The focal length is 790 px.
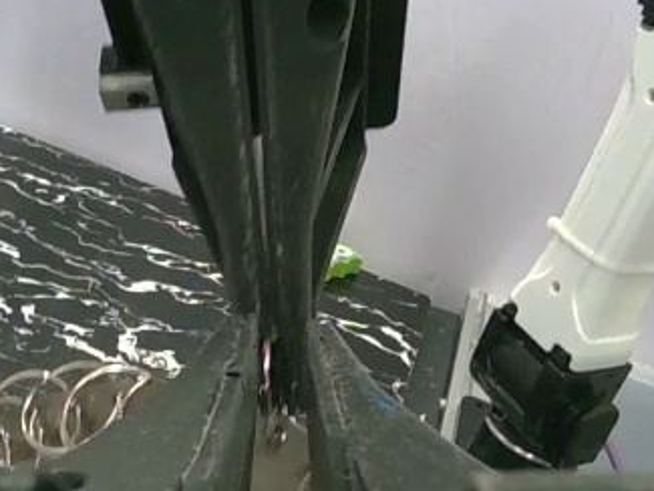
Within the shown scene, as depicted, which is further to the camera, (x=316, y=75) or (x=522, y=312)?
(x=522, y=312)

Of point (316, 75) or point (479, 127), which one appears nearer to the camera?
point (316, 75)

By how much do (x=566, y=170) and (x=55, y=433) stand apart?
50.9 cm

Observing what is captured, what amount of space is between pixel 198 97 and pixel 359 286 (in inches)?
24.91

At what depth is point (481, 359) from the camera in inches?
20.13

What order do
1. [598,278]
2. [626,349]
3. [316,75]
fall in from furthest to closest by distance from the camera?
[626,349] > [598,278] > [316,75]

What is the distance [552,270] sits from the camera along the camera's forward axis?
466mm

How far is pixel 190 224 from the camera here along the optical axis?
2.538ft

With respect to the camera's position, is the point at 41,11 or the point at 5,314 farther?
the point at 41,11

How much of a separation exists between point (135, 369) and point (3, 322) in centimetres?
10.5

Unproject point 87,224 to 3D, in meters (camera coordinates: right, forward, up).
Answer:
(-0.220, 0.715, 0.019)

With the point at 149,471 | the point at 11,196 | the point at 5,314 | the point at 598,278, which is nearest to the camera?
the point at 149,471

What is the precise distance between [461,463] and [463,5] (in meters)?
0.680

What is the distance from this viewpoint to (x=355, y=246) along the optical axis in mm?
832

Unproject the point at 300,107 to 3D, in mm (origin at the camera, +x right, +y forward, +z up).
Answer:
(-5, 152, 27)

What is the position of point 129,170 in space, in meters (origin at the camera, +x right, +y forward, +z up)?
(-0.215, 0.849, 0.082)

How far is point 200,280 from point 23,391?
21.2cm

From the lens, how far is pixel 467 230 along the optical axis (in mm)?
794

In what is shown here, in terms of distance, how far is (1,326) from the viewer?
0.556 meters

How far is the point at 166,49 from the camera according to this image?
14.7cm

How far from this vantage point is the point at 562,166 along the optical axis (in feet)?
2.449

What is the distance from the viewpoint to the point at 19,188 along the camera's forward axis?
2.402 feet

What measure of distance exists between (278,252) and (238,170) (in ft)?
0.060
